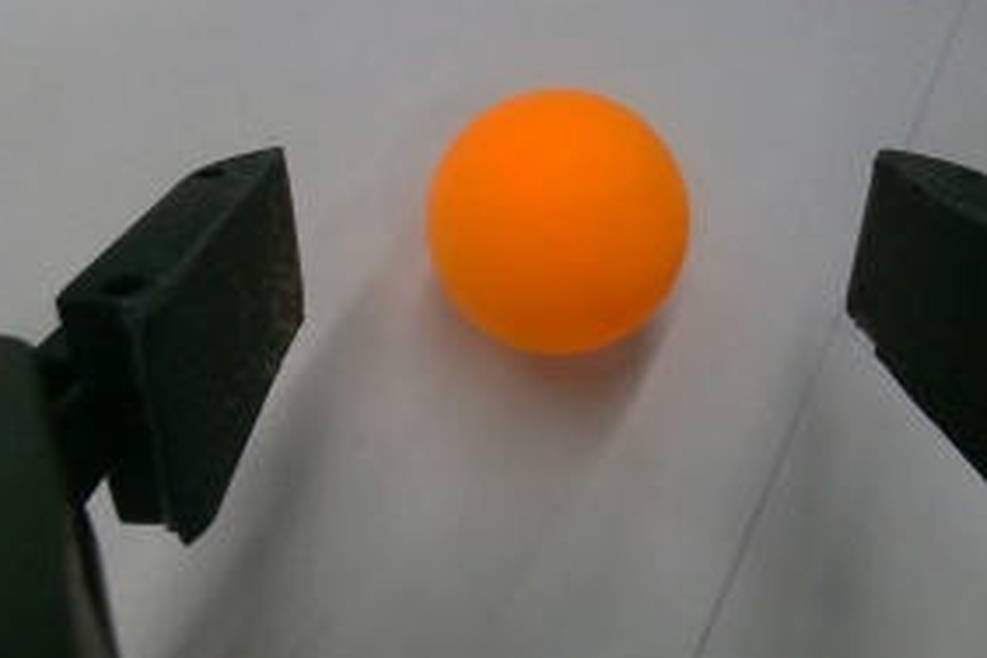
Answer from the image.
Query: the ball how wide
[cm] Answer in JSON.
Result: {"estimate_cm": 3.6}
